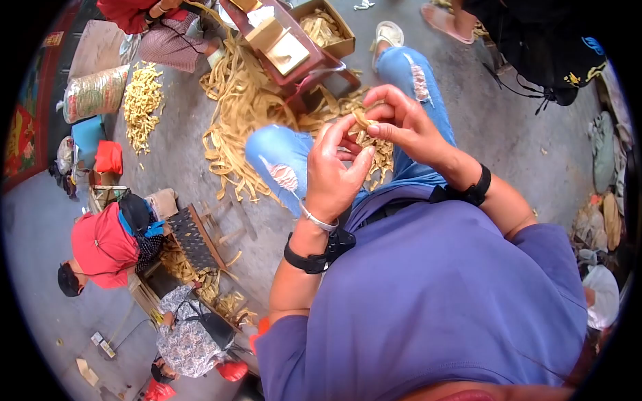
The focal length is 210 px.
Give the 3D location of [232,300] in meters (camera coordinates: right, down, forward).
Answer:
(-0.680, 0.777, 1.385)

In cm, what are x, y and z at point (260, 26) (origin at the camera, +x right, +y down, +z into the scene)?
(-12.4, -35.4, 30.2)

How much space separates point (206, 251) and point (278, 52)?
33.94 inches

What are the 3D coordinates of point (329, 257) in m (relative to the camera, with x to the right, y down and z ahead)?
(0.013, 0.085, 0.305)

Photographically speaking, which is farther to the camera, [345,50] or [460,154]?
[345,50]

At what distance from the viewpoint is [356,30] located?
0.664 meters

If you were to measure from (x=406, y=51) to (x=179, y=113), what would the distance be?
1.271m

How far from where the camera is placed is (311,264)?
0.287m

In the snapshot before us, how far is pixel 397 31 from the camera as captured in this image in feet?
1.930

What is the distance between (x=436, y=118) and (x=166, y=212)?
4.559 feet

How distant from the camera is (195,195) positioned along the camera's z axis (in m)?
1.134

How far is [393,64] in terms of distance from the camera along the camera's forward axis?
31.8 centimetres

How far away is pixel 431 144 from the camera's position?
222 millimetres

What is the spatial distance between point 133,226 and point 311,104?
3.537 ft

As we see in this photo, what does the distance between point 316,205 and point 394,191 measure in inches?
7.90

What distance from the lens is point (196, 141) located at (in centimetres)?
100.7

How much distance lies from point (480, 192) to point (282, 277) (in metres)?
0.317

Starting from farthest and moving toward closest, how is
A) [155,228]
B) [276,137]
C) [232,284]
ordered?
[232,284] > [155,228] > [276,137]

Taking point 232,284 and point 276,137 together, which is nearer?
point 276,137

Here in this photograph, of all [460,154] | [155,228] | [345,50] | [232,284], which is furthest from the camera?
[232,284]

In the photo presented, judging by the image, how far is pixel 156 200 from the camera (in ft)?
3.138

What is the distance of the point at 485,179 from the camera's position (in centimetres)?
22.3
